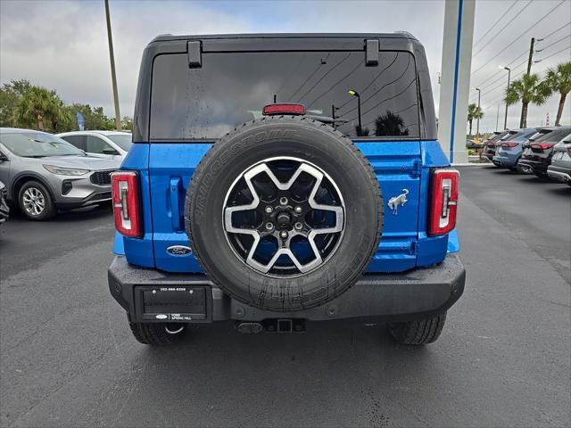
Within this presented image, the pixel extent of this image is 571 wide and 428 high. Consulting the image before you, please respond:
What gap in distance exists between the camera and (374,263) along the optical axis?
227cm

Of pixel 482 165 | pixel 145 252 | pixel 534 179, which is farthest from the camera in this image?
pixel 482 165

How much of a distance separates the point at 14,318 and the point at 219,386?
2.27 m

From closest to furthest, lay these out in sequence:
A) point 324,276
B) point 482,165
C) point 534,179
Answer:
1. point 324,276
2. point 534,179
3. point 482,165

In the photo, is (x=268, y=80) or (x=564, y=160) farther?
(x=564, y=160)

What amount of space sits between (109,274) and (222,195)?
0.99m

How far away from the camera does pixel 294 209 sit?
1.96m

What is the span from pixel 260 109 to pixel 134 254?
1.13 m

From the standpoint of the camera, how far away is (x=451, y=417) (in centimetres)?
224

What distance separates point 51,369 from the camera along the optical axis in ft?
9.03

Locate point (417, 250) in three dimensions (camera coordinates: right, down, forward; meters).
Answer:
(0.76, 0.21, 2.28)

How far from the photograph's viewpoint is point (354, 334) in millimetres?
3195

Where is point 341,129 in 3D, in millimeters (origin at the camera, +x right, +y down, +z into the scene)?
(323, -488, 2297)

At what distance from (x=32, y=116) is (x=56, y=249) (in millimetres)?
34557

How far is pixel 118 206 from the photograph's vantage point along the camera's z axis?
2.29 meters

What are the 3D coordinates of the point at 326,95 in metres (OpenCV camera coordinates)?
(0.24, -0.69, 2.32)

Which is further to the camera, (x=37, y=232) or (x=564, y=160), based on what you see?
(x=564, y=160)

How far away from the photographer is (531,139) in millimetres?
12547

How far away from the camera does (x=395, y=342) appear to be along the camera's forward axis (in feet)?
10.0

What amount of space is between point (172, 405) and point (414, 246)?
171 centimetres

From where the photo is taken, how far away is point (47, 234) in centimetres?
668

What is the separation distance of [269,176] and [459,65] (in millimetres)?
21223
